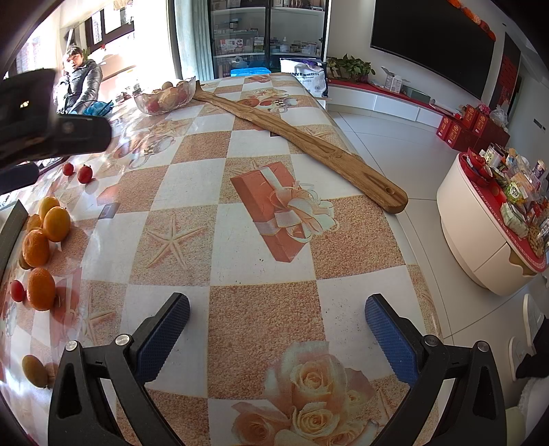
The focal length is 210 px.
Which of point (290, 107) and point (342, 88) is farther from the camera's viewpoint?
point (342, 88)

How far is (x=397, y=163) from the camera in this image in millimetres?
1160

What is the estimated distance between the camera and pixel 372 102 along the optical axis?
59.56 inches

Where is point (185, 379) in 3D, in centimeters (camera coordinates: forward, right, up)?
(8.4, -4.7, -7.5)

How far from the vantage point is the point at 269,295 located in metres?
0.12

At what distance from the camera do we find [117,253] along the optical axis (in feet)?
0.42

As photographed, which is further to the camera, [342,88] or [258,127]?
[342,88]

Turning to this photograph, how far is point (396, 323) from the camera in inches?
2.95

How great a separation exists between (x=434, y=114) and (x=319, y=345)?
256.2 centimetres

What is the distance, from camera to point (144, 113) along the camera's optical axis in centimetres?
28.2

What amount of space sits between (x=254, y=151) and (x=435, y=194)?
1.28 metres

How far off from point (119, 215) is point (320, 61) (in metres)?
1.72

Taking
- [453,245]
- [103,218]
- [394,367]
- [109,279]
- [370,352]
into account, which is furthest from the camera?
[453,245]

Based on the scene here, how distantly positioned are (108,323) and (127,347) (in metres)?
0.07

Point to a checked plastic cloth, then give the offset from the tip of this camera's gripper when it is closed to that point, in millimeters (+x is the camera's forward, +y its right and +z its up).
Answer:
(275,223), offset (17, -2, 44)

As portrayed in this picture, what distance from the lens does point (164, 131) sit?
0.24 m

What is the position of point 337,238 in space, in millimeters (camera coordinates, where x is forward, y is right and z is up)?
(137, 40, -3)

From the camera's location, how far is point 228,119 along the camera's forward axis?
0.835 ft
